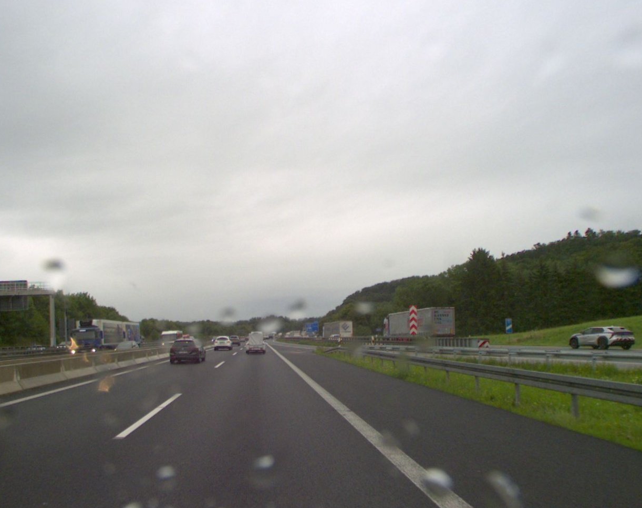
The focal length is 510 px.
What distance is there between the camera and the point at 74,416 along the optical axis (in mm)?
9109

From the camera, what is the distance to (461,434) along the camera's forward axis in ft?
25.5

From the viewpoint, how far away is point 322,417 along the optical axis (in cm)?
908

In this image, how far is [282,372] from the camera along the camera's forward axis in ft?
67.6

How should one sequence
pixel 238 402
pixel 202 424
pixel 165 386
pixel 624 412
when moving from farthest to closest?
pixel 165 386 > pixel 238 402 > pixel 624 412 > pixel 202 424

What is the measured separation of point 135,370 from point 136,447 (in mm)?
17746

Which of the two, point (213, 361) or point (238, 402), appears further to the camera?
point (213, 361)

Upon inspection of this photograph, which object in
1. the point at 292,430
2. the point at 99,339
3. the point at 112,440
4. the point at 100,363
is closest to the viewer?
the point at 112,440

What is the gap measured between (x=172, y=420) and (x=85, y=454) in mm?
2784

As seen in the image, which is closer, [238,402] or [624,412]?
[624,412]

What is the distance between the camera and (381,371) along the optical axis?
69.0ft

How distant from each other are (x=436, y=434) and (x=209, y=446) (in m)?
3.47

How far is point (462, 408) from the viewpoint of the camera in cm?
1034

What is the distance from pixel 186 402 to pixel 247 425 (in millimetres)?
3522

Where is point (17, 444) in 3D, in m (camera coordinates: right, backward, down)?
(-4.47, -6.65, 2.72)

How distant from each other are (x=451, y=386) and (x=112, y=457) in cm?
1035

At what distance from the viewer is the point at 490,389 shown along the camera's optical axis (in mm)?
12818

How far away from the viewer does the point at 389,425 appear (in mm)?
8562

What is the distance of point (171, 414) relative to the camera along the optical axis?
31.3 feet

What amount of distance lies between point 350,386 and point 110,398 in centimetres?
684

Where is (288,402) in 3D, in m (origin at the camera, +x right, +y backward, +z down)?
(-0.77, -11.35, 3.34)

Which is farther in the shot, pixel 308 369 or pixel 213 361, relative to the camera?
pixel 213 361

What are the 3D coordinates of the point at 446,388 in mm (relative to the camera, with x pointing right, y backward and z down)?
(3385, -14316, 3698)
